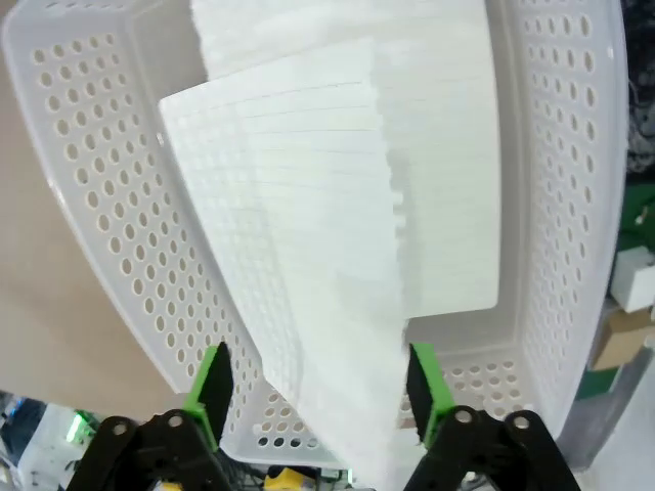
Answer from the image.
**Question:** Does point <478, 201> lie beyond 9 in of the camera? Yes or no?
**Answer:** No

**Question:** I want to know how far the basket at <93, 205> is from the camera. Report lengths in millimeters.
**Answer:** The basket at <93, 205> sits 141 mm from the camera.

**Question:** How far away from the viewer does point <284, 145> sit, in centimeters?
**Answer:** Looking through the camera, point <284, 145> is about 17.7 cm away.

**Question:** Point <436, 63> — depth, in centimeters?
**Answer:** From the viewpoint of this photo, point <436, 63> is 14.7 cm away.

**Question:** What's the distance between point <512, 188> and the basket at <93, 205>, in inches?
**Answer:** In the real scene, point <512, 188> and the basket at <93, 205> are separated by 8.0 in, point to point.

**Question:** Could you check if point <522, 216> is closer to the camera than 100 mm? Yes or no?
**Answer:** No

